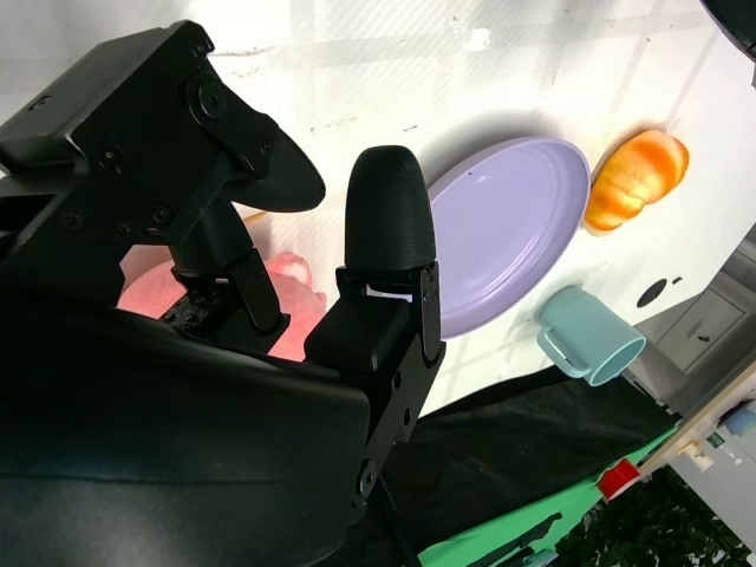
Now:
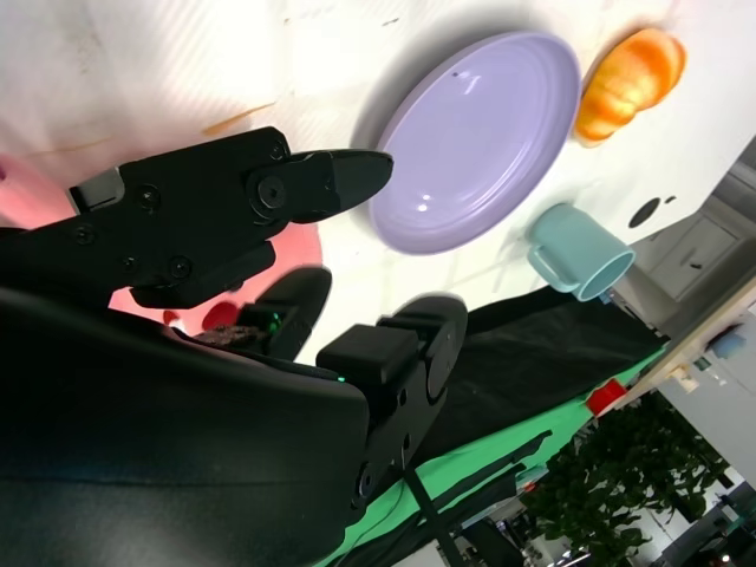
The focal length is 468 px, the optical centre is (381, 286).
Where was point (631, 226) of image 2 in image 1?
[639, 305]
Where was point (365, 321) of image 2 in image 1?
hidden
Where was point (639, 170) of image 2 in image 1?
[646, 254]
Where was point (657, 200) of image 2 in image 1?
[664, 280]
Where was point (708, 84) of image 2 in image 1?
[709, 176]
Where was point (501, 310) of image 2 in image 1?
[509, 385]
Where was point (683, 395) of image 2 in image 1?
[697, 472]
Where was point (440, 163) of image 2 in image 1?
[452, 252]
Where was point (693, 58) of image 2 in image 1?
[695, 158]
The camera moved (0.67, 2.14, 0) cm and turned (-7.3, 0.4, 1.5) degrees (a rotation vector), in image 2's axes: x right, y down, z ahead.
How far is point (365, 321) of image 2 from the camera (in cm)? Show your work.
Match in image 1: hidden, so can't triangulate
Depth by eye: about 50.8 cm
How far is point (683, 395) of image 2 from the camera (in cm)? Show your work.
Match in image 1: (697, 472)
Lens distortion: small
With the camera's turn undone = (697, 472) rotated by (7.3, -0.4, -1.5) degrees = (684, 397)
Parallax in y = 397 - 395 = 2 px, too small to triangulate
Depth by eye: about 232.8 cm
